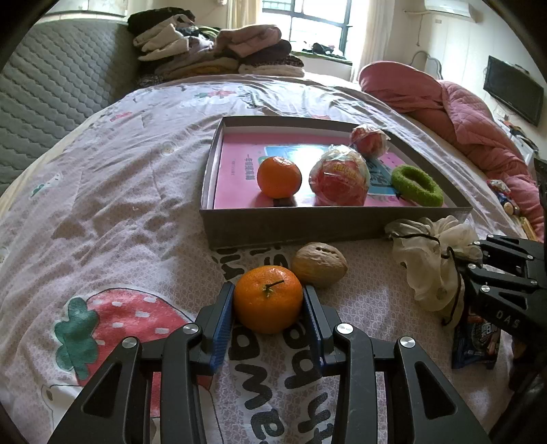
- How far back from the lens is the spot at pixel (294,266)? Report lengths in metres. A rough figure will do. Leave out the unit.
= 0.13
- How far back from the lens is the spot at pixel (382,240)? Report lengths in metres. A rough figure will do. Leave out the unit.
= 0.17
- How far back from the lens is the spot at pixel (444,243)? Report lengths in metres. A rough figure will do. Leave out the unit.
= 0.12
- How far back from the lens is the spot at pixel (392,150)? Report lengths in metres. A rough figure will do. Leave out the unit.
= 0.31
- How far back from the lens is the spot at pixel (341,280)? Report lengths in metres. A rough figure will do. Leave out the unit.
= 0.14
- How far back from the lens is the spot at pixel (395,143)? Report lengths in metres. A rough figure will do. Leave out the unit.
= 0.31
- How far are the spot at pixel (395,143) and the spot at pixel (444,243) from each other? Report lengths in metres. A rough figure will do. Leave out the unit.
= 0.27
